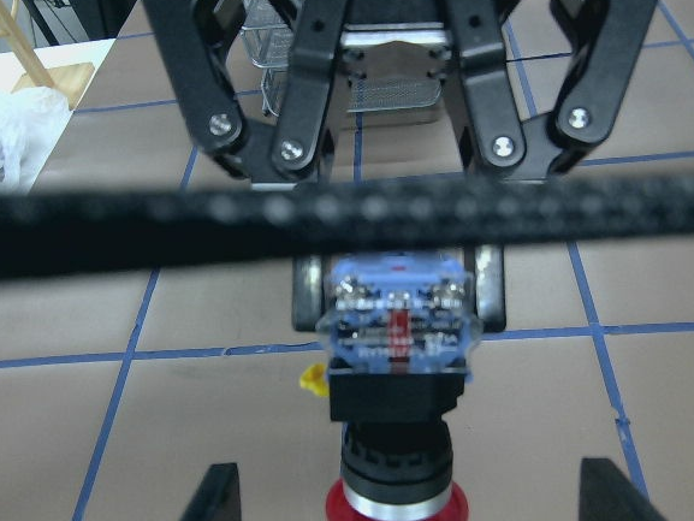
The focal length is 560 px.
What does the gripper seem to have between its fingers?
It appears to be gripping the clear bluish plastic part of a switch-like object with a black body and a round red base.
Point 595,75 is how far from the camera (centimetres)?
14.9 centimeters.
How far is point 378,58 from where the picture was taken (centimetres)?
16.4 centimeters.
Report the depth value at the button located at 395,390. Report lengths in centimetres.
20.6 centimeters.
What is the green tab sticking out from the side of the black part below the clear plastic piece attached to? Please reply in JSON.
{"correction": "The tab is yellow, not green", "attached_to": "it sticks out beside the black part of the switch-like object"}
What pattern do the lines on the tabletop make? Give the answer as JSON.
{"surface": "tabletop", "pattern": "grid", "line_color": "blue"}
